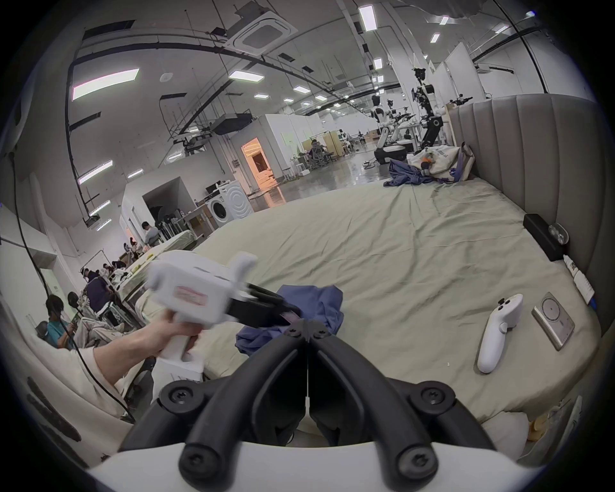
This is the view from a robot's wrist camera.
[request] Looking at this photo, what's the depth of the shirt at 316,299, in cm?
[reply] 33 centimetres
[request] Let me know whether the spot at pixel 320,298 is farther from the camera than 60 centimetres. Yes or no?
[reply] No
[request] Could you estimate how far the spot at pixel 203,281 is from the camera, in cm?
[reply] 19 centimetres
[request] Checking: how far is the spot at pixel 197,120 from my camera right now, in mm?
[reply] 5289 millimetres
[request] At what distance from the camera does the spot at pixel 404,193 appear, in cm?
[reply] 70 centimetres
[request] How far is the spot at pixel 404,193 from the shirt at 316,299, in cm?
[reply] 64 centimetres
